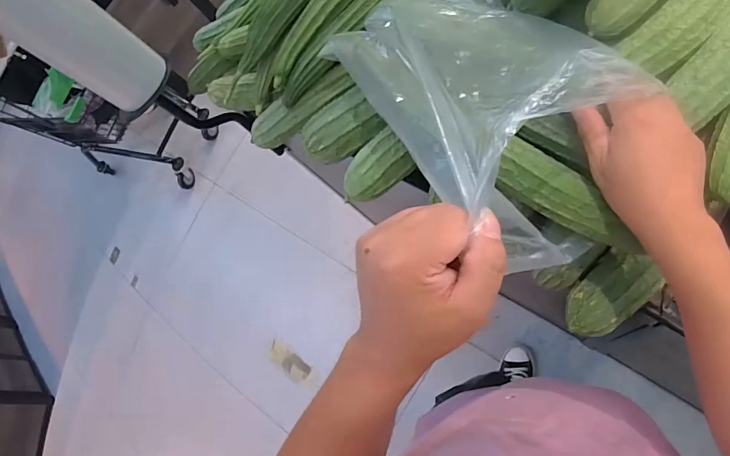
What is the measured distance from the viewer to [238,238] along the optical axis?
1710 millimetres

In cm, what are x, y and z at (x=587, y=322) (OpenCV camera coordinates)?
(19.6, 8.0, 36.6)

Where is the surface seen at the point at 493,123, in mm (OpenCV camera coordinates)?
(67, -58, 241)

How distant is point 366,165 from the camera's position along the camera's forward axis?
48.5 centimetres

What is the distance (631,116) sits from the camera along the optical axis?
10.53 inches

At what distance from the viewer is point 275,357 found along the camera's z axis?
1.515 metres

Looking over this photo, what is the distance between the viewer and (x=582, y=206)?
1.029ft

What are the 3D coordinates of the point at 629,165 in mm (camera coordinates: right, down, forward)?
(169, -48, 266)

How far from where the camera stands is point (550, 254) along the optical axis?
0.309 metres

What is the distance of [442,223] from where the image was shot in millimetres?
240

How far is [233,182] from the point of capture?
1816 millimetres

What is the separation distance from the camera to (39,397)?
2.002 metres

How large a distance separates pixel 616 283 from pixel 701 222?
12.8 centimetres
